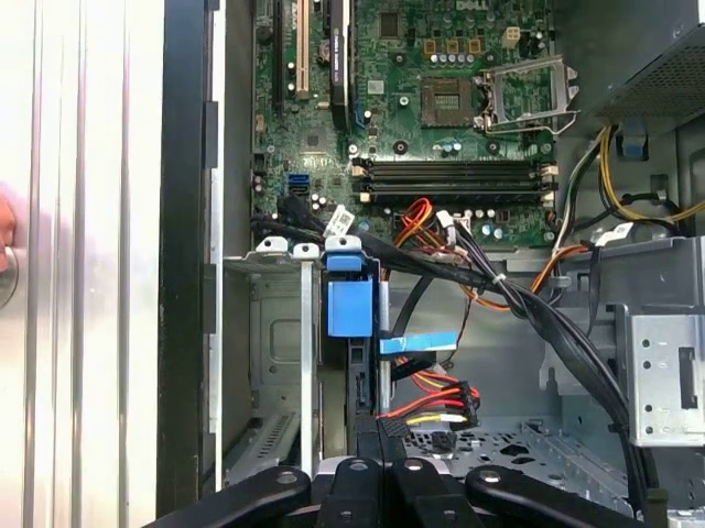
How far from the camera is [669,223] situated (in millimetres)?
289

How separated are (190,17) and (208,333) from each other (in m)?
0.146

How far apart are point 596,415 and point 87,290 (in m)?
0.410

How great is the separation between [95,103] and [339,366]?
33.3 centimetres

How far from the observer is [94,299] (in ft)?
1.214

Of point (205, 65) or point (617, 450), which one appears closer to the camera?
point (205, 65)

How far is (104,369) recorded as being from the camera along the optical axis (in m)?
0.367

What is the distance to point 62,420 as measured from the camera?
14.38 inches

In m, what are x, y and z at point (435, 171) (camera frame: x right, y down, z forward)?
(0.068, -0.077, 0.345)

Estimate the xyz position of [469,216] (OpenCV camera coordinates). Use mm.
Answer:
(93, -41, 341)

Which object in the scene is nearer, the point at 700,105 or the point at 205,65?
the point at 205,65

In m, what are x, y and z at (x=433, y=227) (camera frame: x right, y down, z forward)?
(0.057, -0.029, 0.301)

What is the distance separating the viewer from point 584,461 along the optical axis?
0.279 meters

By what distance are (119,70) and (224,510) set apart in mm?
403

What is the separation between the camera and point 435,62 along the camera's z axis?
0.352 metres

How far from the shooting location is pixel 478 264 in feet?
0.968

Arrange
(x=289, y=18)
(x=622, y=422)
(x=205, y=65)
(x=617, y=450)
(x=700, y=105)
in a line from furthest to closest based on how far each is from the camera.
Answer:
(x=289, y=18), (x=700, y=105), (x=617, y=450), (x=622, y=422), (x=205, y=65)

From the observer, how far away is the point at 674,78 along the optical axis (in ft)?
0.875

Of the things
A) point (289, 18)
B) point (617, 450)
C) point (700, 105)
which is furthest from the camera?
point (289, 18)

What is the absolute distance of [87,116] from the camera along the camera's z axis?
0.377 metres

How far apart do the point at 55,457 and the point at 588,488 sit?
40.1 centimetres

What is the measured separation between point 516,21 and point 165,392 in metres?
0.379
